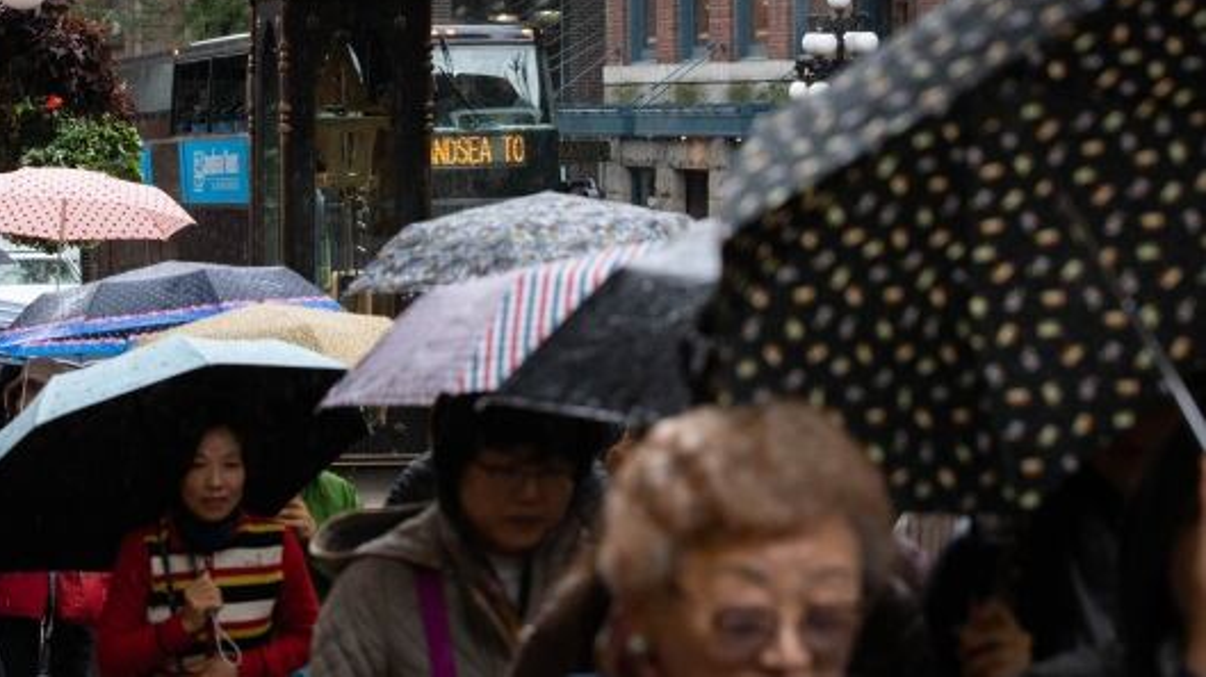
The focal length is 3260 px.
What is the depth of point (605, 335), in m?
4.660
